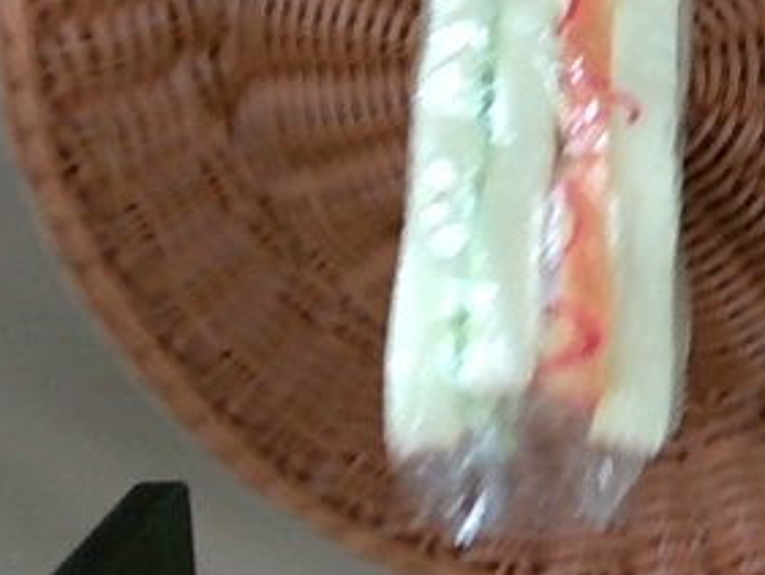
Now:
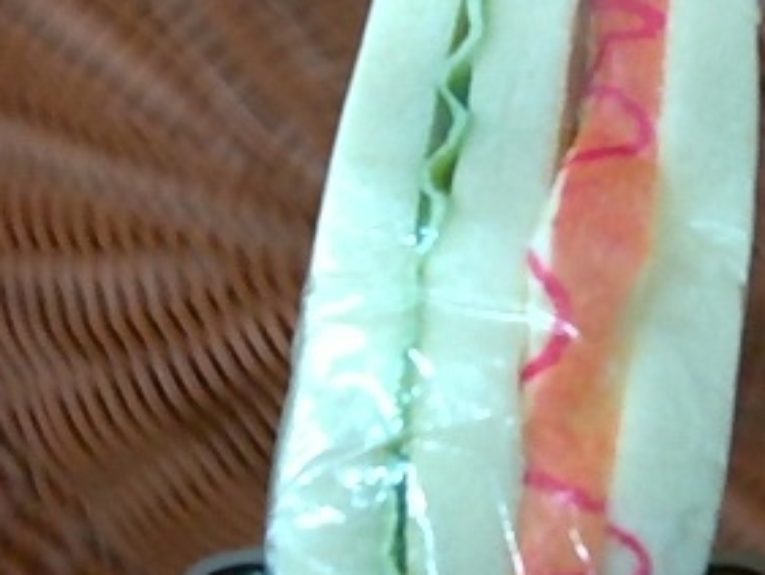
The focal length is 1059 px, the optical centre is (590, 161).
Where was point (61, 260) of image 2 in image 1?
[324, 82]
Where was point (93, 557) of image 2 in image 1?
[348, 312]
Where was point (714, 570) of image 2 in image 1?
on the gripper
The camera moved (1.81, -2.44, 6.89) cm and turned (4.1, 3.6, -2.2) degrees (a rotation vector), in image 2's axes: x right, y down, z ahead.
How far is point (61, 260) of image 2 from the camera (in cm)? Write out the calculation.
In image 1: (324, 82)
Lens distortion: small
Without the rotation = (324, 82) rotated by (-4.1, -3.6, 2.2) degrees = (255, 146)
Shift in x = 255 - 61 = 194 px
Pixels from centre = 255 - 590 = -335 px
Depth = (focal length * move right - pixels from centre * move ahead) / shift = (1059 * 1.81 - (-335) * 6.89) / 194 = (1916.79 - (-2308.15)) / 194 = 4224.94 / 194 = 21.8 cm
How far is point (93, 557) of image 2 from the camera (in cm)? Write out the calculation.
In image 1: (348, 312)
Lens distortion: small
Without the rotation = (348, 312) rotated by (-4.1, -3.6, 2.2) degrees = (266, 382)
Shift in y = 382 - 557 = -175 px
Pixels from centre = 382 - 161 = 221 px
Depth = (focal length * move down - pixels from centre * move ahead) / shift = (1059 * (-2.44) - 221 * 6.89) / (-175) = (-2583.96 - 1522.69) / (-175) = -4106.65 / (-175) = 23.5 cm
